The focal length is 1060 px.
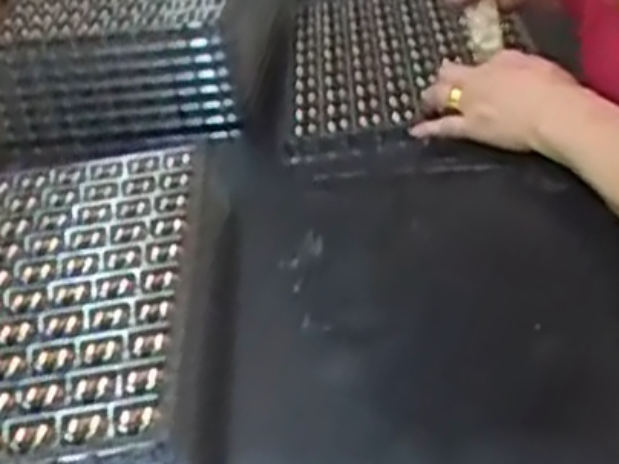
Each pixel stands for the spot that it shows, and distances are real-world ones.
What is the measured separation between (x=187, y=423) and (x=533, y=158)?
0.367 meters

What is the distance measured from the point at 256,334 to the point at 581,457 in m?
0.243

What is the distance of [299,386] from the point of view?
25.97 inches

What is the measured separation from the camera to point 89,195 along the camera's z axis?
803 mm

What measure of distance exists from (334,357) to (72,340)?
6.19 inches

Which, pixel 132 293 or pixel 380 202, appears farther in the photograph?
pixel 380 202

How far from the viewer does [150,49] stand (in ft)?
3.249

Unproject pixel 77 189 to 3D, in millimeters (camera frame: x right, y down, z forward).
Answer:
(-175, -33, 816)

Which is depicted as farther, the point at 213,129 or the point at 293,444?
the point at 213,129

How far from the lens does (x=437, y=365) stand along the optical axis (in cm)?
64.5

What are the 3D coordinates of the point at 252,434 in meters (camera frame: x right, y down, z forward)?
(-0.034, 0.120, 0.638)

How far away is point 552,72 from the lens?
83.8cm

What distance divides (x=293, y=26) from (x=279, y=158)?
0.292 meters

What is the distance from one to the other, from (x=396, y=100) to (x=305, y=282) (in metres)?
0.293

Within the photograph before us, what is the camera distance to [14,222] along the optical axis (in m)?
0.785

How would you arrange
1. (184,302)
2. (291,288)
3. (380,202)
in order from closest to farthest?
(184,302) < (291,288) < (380,202)

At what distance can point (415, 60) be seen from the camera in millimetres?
1079

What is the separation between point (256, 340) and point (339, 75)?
1.396 ft

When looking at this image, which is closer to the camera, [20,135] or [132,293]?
[132,293]

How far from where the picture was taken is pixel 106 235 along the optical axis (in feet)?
2.447

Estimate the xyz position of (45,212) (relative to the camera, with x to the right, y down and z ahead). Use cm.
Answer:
(-19.3, -1.5, 79.3)

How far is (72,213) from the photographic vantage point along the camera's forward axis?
2.577 feet

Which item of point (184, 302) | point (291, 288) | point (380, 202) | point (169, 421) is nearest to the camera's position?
point (169, 421)
